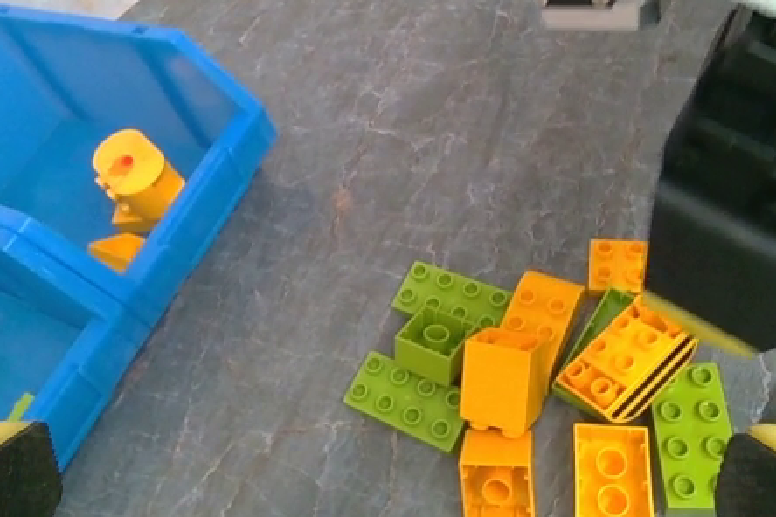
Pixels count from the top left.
Which direction, right or left, in the camera's frame, would you tell someone to slide the gripper so it sits level with the orange brick near [616, 514] side to side?
=> Right
Is the gripper's horizontal pixel coordinate smaller or larger than the orange brick near [616, 514]'s, when x is measured from the right edge of the camera image?
=> Larger
If the gripper was sweeping leftward in the camera view to line up with the lime green brick near [692, 430] and stopped now, which describes its error, overshot or stopped short?
=> Overshot
